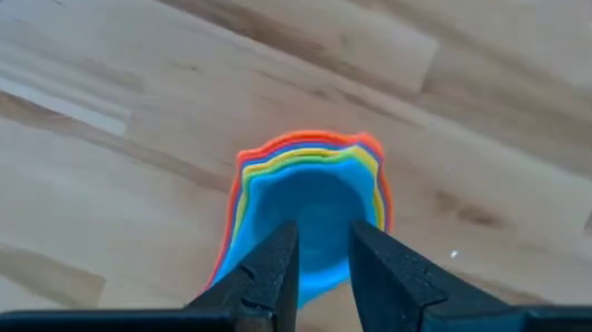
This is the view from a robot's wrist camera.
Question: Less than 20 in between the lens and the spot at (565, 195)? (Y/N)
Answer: Y

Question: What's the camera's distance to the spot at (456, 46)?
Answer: Close to 23.5 cm.

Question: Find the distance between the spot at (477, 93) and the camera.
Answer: Around 23.9 cm.

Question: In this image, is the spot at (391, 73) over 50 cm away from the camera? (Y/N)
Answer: N

